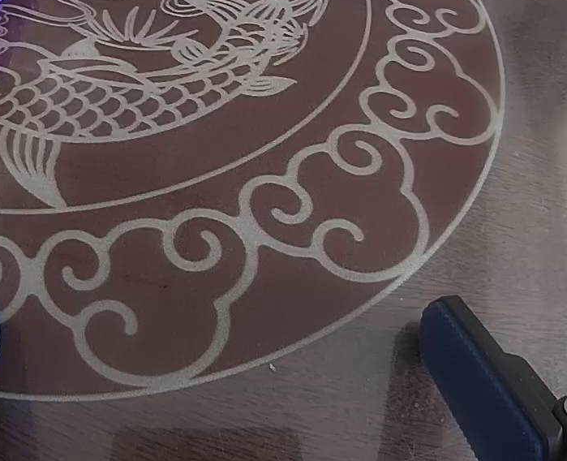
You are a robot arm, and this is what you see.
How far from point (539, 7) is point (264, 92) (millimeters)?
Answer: Close to 153 mm.
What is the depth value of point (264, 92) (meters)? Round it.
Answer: 0.15 m.
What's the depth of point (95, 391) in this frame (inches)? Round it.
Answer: Around 4 in.
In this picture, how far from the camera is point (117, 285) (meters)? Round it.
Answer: It's roughly 0.12 m from the lens.
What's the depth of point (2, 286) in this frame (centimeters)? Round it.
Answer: The camera is 11 cm from point (2, 286).
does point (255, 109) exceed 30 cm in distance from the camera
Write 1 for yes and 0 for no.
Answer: 0
